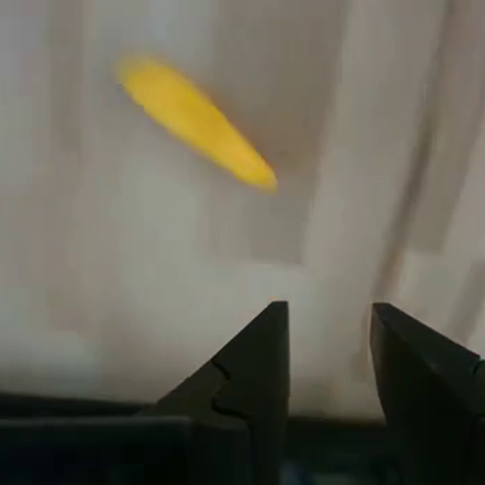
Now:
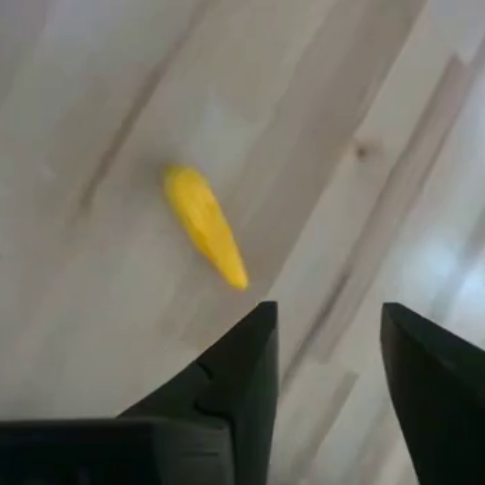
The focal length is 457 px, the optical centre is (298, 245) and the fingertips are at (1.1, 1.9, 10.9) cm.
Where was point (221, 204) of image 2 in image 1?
[205, 91]
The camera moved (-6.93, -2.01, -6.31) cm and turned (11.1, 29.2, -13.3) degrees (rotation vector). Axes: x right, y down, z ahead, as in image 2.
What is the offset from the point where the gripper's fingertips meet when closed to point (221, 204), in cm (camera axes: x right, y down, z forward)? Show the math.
Same point in image 1: (205, 91)
Lens distortion: small
Corrected for the turn = (205, 91) rotated by (-11.1, -29.2, 13.3) degrees = (-36, 109)
Parallax in x = -36 - 221 = -257 px
Pixels from centre = -36 - 298 = -334 px
Depth = (focal length · move right - pixels from centre · move ahead) / parallax = (457 · (-6.93) - (-334) · (-6.31)) / (-257) = (-3167.01 - 2107.54) / (-257) = -5274.55 / (-257) = 20.5 cm
Right of the camera = (x - centre x) · depth / focal length = (221 - 298) · 20.5 / 457 = -3.5 cm
Down from the camera = (y - centre y) · depth / focal length = (204 - 245) · 20.5 / 457 = -1.8 cm
Offset = (right, down, depth) - fingertips = (-3.5, -1.8, 20.5) - (1.1, 1.9, 10.9) = (-4.6, -3.7, 9.6) cm
Is that point where the fingertips would close? no
